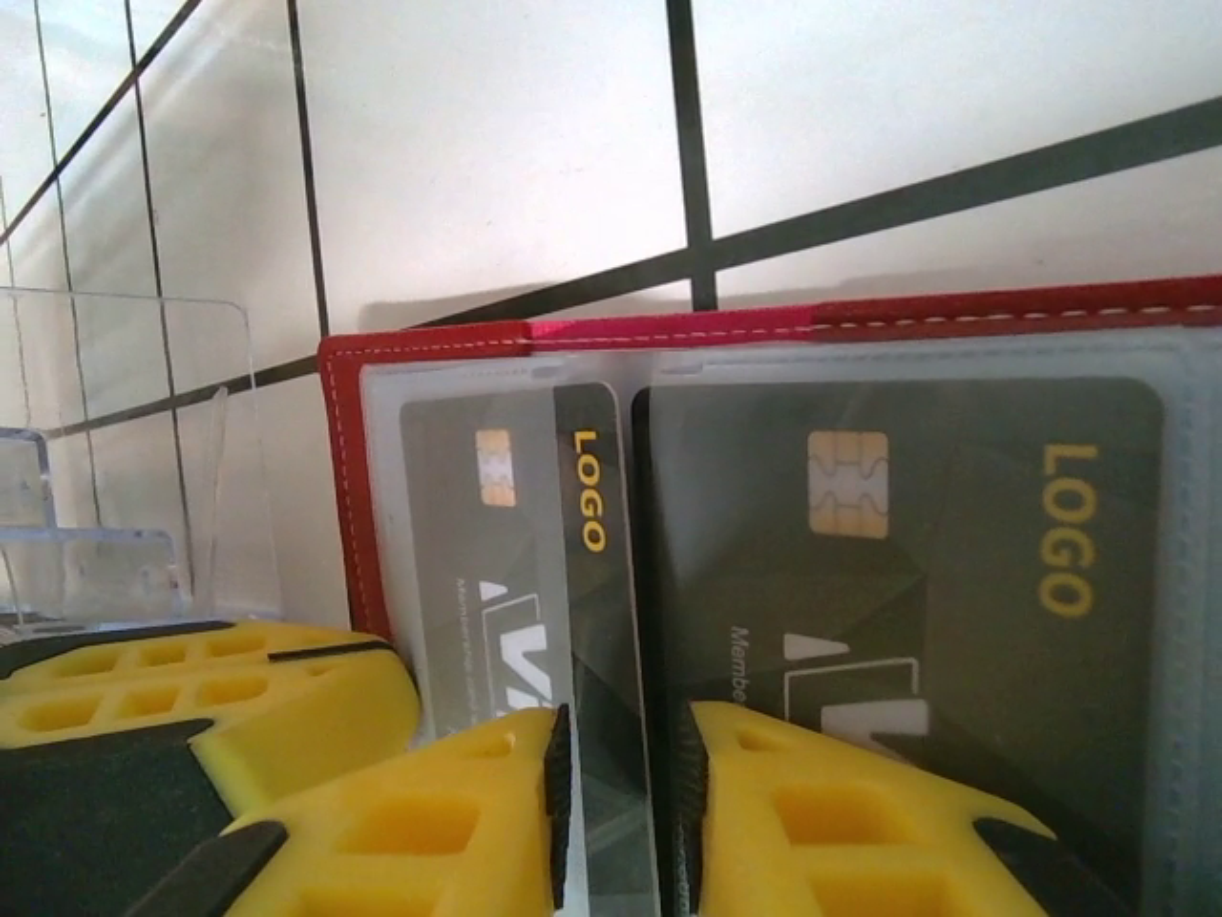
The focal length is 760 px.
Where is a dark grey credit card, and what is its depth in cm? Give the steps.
Location: (905, 568)
Endpoints: (661, 639), (1150, 639)
Size in pixels = 1150 − 661 = 489 px
Physical size ≈ 5.0 cm
Depth = focal length × physical size / size in pixels = 760 × 5.0 / 489 = 7.8 cm
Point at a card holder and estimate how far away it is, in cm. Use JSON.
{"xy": [969, 553], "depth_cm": 6.8}
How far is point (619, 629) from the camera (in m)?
0.096
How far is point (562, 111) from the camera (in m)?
0.111
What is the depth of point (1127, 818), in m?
0.063
